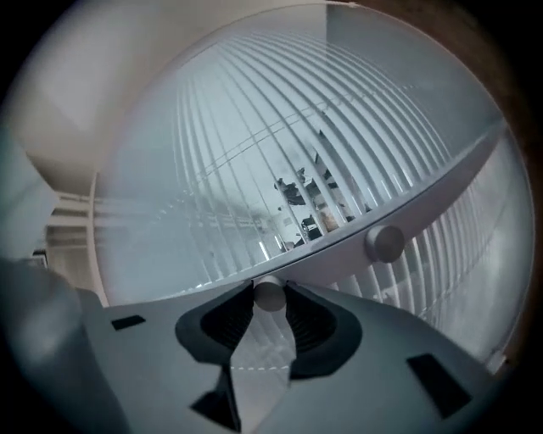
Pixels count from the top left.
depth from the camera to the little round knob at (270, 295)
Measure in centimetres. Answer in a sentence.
The little round knob at (270, 295) sits 10.3 cm from the camera.
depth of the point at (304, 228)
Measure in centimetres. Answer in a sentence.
The point at (304, 228) sits 13.0 cm from the camera.
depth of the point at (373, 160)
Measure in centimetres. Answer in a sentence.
The point at (373, 160) sits 11.3 cm from the camera.
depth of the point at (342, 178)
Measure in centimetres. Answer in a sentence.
The point at (342, 178) sits 12.3 cm from the camera.
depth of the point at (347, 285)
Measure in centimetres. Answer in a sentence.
The point at (347, 285) sits 10.7 cm from the camera.
